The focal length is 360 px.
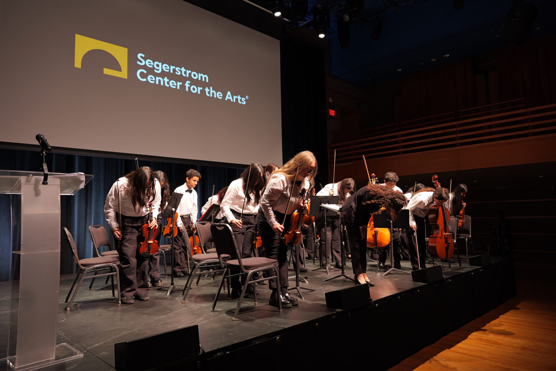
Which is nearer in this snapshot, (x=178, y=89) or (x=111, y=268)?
(x=111, y=268)

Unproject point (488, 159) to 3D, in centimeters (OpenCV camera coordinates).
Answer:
(423, -51, 718)

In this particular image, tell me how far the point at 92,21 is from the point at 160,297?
3.84m

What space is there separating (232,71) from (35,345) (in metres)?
5.59

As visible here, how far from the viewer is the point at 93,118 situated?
4.84m

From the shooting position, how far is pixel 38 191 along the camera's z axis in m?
1.92

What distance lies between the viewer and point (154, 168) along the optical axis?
23.3ft

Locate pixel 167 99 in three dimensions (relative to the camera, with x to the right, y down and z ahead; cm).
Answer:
(-173, -136, 562)

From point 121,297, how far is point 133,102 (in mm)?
3016

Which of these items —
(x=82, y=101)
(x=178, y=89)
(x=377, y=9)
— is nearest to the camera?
(x=82, y=101)

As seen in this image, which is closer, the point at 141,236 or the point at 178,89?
the point at 141,236

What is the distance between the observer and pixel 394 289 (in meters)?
3.40

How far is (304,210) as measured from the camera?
3.06 m

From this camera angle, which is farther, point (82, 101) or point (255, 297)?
point (82, 101)

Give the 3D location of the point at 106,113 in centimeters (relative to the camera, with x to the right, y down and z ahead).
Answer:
(-239, -99, 496)

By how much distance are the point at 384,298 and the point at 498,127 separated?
8726 millimetres

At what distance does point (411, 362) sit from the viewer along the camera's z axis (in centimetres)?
305

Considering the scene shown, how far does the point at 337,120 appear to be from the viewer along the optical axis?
1154 cm

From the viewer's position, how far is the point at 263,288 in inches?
157

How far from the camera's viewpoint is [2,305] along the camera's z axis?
3.44 metres

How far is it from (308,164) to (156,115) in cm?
347

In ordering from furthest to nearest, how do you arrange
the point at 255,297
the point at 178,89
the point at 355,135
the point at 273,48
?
the point at 355,135
the point at 273,48
the point at 178,89
the point at 255,297

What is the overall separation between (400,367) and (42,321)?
262cm
